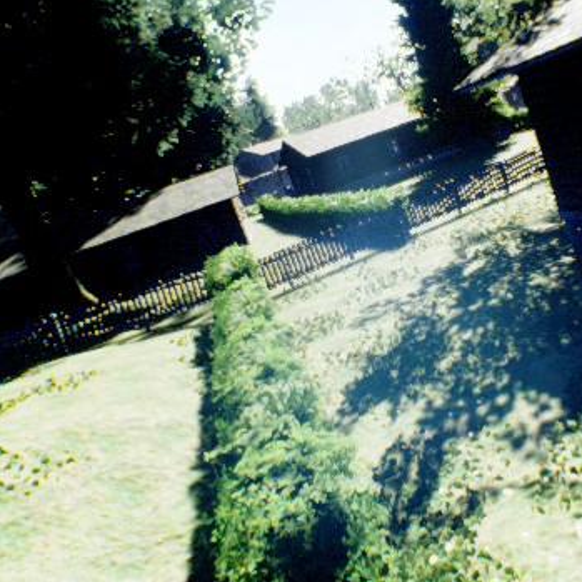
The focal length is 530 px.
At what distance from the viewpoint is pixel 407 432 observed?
7770 mm

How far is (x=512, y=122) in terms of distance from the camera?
159 feet

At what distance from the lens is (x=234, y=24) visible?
94.7 ft

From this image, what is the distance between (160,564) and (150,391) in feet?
16.0

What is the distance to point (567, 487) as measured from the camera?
496 cm

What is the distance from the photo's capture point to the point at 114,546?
7.61 metres

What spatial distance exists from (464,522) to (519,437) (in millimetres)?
1558

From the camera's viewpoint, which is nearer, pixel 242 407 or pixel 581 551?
pixel 581 551

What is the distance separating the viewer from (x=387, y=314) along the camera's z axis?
12831 mm

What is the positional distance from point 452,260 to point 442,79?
3171 cm

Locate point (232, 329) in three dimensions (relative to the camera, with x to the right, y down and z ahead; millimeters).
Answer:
(-964, 617, 10004)

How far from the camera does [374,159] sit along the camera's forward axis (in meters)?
45.9

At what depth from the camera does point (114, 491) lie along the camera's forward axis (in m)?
8.60

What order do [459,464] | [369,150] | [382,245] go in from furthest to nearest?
[369,150] → [382,245] → [459,464]

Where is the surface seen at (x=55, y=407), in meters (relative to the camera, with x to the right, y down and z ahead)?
(-4.24, 2.05, 11.16)

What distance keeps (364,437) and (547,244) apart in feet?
26.3

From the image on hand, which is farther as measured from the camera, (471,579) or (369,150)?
(369,150)

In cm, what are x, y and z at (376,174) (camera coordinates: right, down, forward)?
(767, -1046, 4604)

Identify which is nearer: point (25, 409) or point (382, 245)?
point (25, 409)

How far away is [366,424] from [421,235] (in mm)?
12396

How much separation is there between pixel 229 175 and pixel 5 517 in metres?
34.2

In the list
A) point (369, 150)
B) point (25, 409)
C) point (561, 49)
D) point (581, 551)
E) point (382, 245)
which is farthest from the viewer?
point (369, 150)

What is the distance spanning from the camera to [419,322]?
11.5 metres
